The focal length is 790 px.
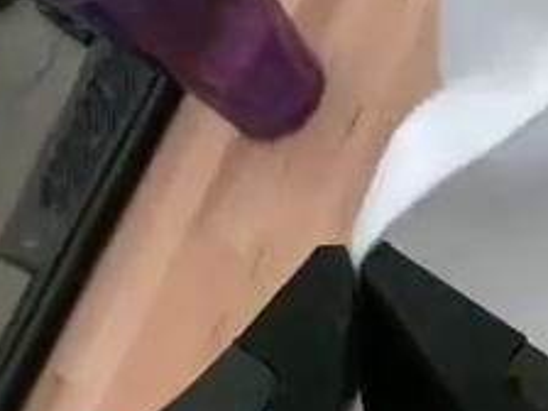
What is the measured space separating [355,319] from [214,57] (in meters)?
0.304

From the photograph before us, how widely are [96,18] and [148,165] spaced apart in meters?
0.166

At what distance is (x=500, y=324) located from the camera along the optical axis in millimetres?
79

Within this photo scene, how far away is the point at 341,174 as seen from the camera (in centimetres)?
42.3

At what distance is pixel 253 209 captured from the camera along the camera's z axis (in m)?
0.444

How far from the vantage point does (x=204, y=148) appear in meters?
0.482

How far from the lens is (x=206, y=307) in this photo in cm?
43.2

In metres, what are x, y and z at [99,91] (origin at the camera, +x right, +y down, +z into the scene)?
(-0.199, -0.131, 0.900)

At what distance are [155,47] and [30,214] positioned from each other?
0.557 meters

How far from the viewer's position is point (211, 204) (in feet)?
1.515

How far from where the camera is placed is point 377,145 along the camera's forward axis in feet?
1.375

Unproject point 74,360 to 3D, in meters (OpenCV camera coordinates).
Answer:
(-0.115, 0.088, 0.464)

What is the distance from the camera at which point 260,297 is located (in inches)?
16.46

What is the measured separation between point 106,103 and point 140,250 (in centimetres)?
45.0

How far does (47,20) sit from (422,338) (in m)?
2.140

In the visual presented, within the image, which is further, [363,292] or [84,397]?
[84,397]

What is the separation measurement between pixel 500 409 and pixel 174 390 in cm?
37.4

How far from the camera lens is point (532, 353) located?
73 mm

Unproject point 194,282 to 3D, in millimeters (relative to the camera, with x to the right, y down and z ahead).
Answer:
(-44, 42, 444)
